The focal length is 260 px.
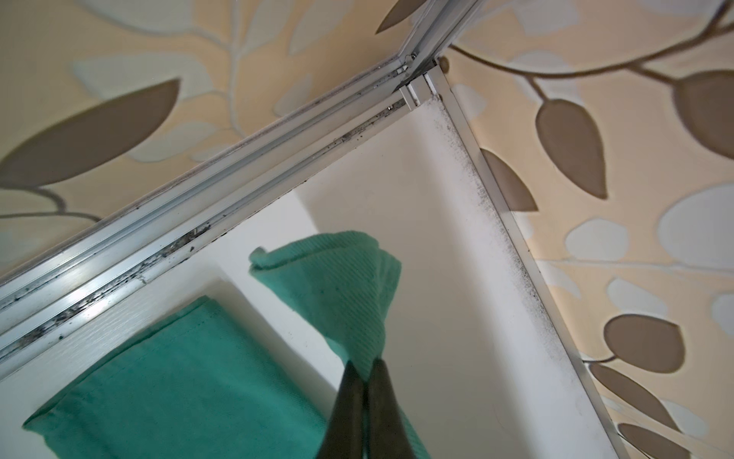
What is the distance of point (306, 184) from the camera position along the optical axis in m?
0.274

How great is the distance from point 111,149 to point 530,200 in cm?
43.1

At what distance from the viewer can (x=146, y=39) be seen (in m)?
0.120

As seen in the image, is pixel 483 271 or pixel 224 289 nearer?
pixel 224 289

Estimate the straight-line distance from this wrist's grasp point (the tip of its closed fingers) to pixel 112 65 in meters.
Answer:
0.174

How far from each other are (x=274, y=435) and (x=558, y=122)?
0.420 metres

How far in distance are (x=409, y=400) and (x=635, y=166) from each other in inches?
12.81

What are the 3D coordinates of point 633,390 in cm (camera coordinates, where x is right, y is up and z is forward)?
(39.2, -22.3, 37.5)

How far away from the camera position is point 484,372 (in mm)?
347

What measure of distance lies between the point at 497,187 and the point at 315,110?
27.1cm

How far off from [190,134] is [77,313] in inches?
7.45

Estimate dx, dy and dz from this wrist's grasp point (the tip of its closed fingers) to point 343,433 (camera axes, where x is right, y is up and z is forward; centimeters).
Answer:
(-0.5, 0.5, -3.3)

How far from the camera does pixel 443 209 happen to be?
32.7cm

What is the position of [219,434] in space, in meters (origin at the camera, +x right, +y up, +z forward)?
(-0.144, -0.188, 0.250)

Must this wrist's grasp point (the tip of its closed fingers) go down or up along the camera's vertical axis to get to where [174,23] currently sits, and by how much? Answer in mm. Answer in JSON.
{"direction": "up", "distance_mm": 142}

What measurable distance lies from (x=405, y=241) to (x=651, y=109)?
0.769ft

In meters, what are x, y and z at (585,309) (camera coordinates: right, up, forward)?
(0.315, -0.109, 0.367)

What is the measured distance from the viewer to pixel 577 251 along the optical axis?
12.86 inches

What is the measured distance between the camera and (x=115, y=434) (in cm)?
22.4

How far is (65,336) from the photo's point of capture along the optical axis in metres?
0.216

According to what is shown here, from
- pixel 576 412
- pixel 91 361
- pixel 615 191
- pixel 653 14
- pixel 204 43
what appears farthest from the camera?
pixel 576 412

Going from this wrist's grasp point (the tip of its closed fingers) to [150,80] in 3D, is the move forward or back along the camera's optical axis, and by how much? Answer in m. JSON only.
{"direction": "forward", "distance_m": 0.049}

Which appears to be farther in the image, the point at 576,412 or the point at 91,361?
the point at 576,412

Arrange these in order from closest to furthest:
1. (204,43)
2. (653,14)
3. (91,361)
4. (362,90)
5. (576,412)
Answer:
(204,43), (653,14), (91,361), (362,90), (576,412)

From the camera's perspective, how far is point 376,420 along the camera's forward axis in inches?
2.58

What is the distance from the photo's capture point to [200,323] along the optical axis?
0.238 m

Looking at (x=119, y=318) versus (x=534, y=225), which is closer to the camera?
(x=119, y=318)
